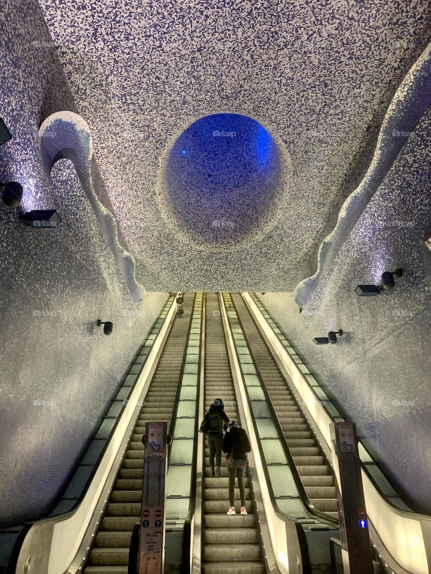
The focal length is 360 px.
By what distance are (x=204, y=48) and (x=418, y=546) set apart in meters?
5.12

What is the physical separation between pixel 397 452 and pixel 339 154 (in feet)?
12.2

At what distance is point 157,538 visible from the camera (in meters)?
2.96

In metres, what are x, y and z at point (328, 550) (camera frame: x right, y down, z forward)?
(1.12, 2.62, 3.56)

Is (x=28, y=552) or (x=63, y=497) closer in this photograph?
(x=28, y=552)

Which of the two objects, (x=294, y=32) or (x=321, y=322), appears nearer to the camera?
(x=294, y=32)

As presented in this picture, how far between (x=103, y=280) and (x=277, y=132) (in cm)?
340

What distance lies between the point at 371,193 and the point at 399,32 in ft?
5.40

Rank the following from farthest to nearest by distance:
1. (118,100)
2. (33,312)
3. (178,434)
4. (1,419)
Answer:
(178,434) > (118,100) > (33,312) > (1,419)

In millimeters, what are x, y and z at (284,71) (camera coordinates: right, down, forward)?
(699, -2192, 3645)

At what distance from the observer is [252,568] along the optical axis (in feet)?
12.9

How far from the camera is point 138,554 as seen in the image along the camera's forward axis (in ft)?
9.61

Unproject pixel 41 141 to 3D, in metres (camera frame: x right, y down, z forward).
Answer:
(-1.58, -1.33, 3.27)

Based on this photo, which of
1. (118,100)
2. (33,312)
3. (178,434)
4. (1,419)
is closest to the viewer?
(1,419)

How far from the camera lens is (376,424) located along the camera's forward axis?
4.97 meters

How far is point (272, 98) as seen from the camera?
12.9ft

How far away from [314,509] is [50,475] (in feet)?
9.90

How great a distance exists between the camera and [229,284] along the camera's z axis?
23.6 ft

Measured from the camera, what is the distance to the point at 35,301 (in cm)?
334

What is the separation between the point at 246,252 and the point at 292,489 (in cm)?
370

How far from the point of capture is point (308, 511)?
4184 mm

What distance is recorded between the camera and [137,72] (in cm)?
361
